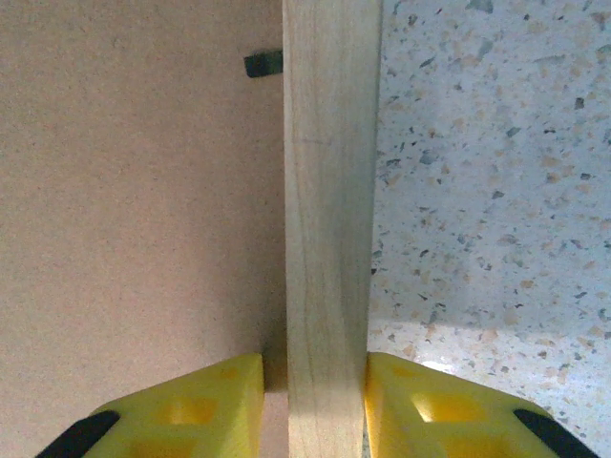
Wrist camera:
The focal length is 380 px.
Looking at point (1, 138) and point (340, 75), what sits nearer the lens is point (340, 75).
The distance separating point (248, 144) and point (70, 65) is roughly 54 millimeters.
Measured from the camera, point (109, 345) sits behind point (400, 99) by 29 millimeters.
From where the picture was taken, point (248, 144) is about 101 millimeters away.
The estimated depth of point (70, 65) from the camera is 102 millimeters.
The distance from the camera to point (273, 432) is 116 millimeters.
Taking depth into account, point (273, 432) and point (1, 138) are 121 millimeters apart.
